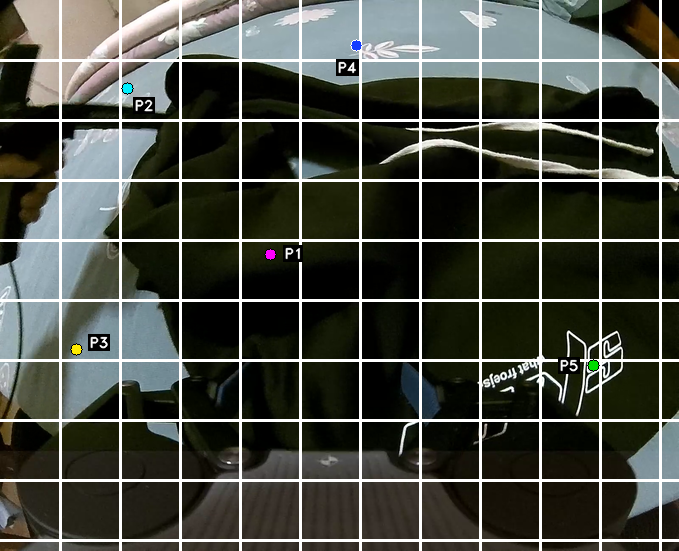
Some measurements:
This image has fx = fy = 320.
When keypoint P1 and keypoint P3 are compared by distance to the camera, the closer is keypoint P1.
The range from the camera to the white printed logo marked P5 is 12.7 centimetres.
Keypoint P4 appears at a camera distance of 37.1 centimetres.
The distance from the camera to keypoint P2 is 61.6 centimetres.
